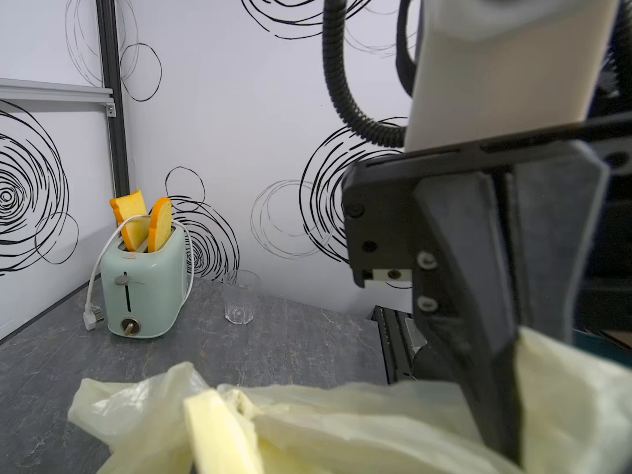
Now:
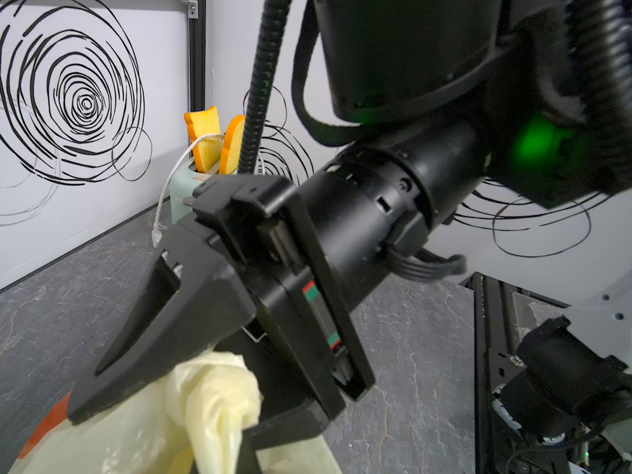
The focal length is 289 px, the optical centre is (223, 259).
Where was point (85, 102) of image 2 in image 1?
[4, 195]
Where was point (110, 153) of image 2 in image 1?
[33, 240]
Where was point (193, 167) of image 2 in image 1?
[122, 247]
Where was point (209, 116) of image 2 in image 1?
[134, 200]
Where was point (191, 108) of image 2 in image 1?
[116, 194]
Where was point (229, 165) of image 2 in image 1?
[157, 242]
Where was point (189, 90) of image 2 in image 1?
[113, 179]
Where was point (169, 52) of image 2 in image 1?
[91, 145]
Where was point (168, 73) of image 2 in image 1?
[90, 162]
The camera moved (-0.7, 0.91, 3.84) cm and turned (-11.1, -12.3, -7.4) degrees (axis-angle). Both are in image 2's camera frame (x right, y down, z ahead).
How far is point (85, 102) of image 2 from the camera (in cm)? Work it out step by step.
Match in image 1: (4, 195)
Lens distortion: small, but non-square pixels can throw off triangulation
Depth ≈ 56.9 cm
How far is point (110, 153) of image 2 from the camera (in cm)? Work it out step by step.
Match in image 1: (33, 240)
Lens distortion: small, but non-square pixels can throw off triangulation
Depth ≈ 65.3 cm
